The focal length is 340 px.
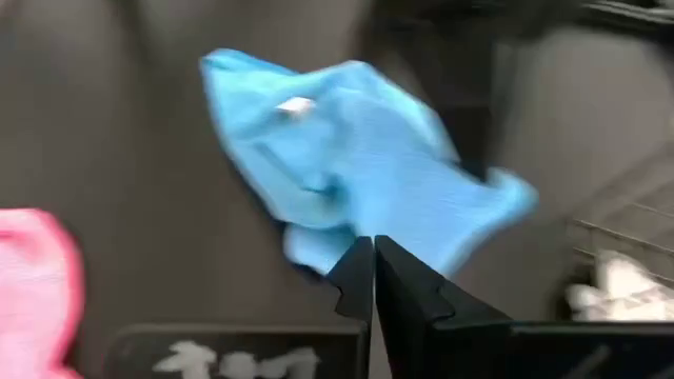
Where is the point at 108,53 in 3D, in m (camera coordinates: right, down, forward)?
(-0.204, -0.123, 0.301)

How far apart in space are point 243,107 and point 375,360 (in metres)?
0.217

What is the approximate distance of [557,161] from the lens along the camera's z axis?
327 mm

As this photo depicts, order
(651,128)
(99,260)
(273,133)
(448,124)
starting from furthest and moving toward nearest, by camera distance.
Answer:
(651,128)
(273,133)
(99,260)
(448,124)

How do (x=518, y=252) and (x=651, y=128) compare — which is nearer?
(x=518, y=252)

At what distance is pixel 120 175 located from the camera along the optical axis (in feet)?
0.842

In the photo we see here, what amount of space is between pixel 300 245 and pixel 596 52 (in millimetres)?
427

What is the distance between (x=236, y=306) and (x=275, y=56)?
229mm

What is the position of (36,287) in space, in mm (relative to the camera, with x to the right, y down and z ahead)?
(-186, 60, 209)

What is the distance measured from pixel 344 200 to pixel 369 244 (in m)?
0.153

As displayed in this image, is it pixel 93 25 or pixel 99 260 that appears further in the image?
pixel 93 25

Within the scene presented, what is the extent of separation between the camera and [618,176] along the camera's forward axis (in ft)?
1.086

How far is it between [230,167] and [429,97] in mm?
186

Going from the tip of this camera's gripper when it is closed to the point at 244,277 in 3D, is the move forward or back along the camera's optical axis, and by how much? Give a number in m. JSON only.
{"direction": "forward", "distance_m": 0.131}

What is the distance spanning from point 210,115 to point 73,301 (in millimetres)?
165

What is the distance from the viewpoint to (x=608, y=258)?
0.954 ft

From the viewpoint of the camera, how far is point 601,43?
1.361 ft

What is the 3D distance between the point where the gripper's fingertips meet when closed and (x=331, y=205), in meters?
0.147

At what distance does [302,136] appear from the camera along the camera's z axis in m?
0.273

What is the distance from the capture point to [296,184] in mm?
264

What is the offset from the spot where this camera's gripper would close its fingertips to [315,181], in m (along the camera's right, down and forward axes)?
(-0.028, -0.026, 0.150)

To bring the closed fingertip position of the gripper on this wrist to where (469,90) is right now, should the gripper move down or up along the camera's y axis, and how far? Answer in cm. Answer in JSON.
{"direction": "up", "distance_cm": 5.5}

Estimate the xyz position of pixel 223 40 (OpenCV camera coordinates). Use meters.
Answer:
(-0.109, -0.145, 0.325)

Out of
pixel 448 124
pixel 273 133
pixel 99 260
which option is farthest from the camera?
pixel 273 133

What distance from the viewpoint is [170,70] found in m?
0.302

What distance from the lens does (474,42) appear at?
0.115 m

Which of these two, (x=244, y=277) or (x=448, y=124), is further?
(x=244, y=277)
